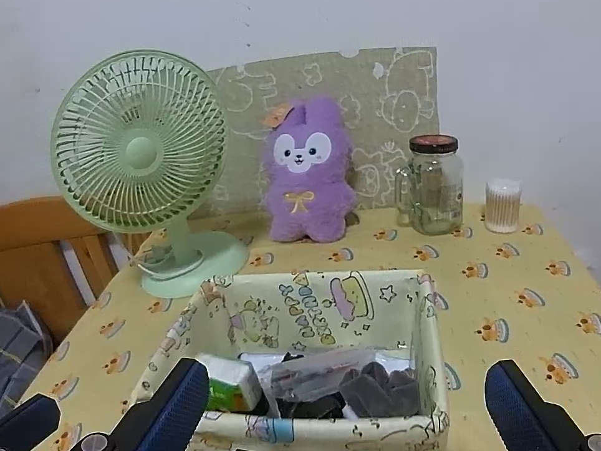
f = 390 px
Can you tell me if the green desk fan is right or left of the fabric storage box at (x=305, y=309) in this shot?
left
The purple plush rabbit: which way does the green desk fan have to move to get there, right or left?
right
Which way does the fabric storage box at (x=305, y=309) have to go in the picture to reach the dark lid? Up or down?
up
